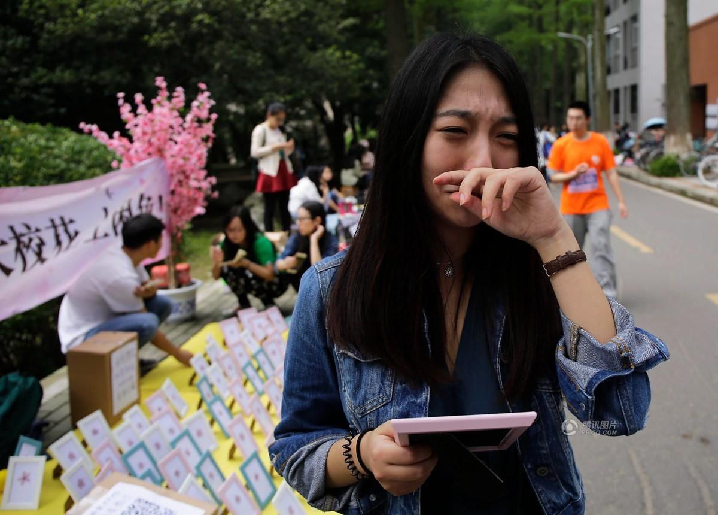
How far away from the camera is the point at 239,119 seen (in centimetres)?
1466

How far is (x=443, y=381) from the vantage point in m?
1.32

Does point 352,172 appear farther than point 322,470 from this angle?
Yes

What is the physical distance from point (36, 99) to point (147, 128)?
25.7 ft

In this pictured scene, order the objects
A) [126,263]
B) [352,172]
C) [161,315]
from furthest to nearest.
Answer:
1. [352,172]
2. [161,315]
3. [126,263]

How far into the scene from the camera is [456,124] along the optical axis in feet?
4.18

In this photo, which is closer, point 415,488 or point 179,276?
point 415,488

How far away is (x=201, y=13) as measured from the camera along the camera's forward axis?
12.8 metres

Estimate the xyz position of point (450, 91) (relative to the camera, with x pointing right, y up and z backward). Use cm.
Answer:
(17, 31, -129)

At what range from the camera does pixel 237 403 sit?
4.11m

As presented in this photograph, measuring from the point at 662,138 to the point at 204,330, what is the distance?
67.1 feet

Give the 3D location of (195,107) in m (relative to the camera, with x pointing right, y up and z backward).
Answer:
(-1.75, 1.61, -7.30)

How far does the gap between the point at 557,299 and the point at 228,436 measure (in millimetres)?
2849

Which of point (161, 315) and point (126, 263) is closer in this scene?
point (126, 263)

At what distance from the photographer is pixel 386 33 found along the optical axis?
18.2 meters

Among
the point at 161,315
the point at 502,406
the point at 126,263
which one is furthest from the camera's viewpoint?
the point at 161,315

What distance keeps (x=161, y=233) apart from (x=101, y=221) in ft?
2.38

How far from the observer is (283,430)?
1.43 metres

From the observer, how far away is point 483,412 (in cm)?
133

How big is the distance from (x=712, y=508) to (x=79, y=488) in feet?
9.28

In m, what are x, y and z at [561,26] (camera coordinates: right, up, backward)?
(10.39, 11.84, -34.81)

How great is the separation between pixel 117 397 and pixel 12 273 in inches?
40.1

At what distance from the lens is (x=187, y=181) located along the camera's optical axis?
22.1 ft
